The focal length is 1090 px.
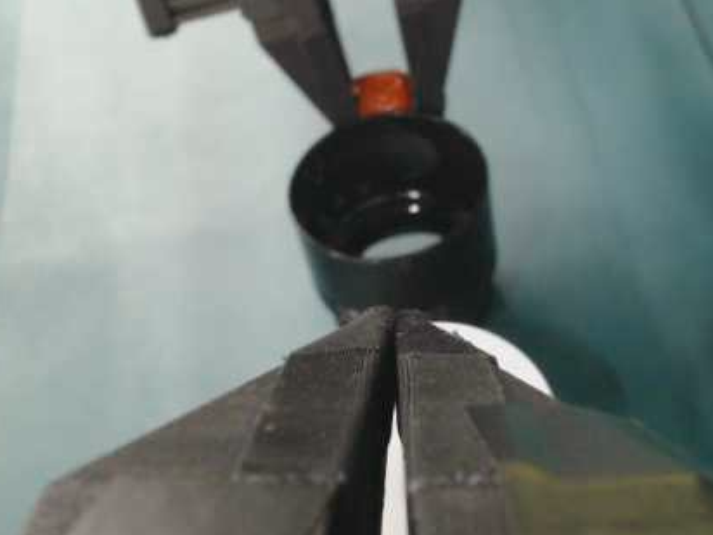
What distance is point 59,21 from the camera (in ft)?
1.999

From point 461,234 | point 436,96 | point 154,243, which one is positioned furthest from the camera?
point 154,243

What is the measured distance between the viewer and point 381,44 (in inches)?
21.20

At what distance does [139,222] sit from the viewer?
499 mm

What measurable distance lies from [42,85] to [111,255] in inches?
5.32

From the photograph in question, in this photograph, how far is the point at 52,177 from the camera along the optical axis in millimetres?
531

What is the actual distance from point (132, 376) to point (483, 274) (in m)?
0.157

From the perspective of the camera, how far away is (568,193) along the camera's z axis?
0.453 metres

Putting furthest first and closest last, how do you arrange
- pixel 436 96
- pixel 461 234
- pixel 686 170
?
pixel 686 170, pixel 436 96, pixel 461 234

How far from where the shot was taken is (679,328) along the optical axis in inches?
15.75

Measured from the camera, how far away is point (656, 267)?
419 millimetres

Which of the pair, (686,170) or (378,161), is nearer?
(378,161)

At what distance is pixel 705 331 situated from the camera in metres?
0.397

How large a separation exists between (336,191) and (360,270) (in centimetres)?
6.3

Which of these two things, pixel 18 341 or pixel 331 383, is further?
pixel 18 341

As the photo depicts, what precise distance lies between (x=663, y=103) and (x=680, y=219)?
68 mm

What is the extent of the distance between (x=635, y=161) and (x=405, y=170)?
0.110 metres

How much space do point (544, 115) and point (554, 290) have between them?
0.322 ft

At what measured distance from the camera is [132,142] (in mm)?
534

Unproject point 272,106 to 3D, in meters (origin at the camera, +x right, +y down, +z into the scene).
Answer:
(-0.040, -0.077, 0.527)

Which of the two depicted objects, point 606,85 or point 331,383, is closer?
point 331,383

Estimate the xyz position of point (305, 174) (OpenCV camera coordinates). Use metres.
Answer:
(-0.018, -0.033, 0.385)

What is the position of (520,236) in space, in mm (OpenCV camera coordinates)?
(67, -13, 444)
